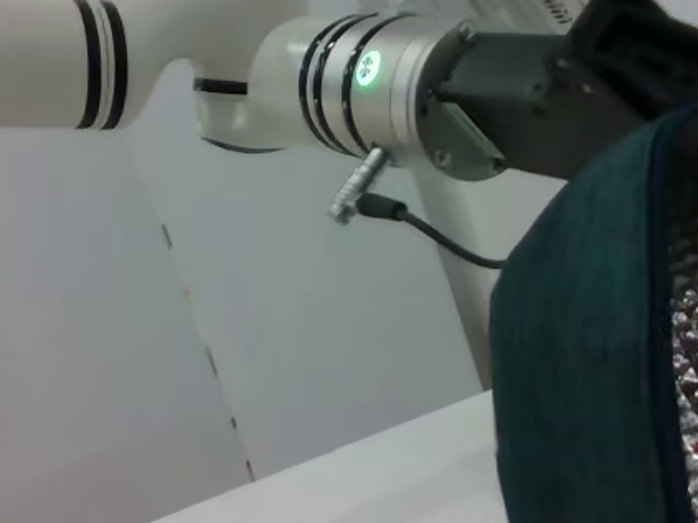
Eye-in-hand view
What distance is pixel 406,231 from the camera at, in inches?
56.7 in
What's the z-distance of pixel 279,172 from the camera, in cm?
143.6 cm
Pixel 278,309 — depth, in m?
1.489 m
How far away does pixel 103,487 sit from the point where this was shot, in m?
1.495 m
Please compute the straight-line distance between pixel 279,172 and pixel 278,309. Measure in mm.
207 mm
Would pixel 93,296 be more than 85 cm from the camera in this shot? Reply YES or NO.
YES
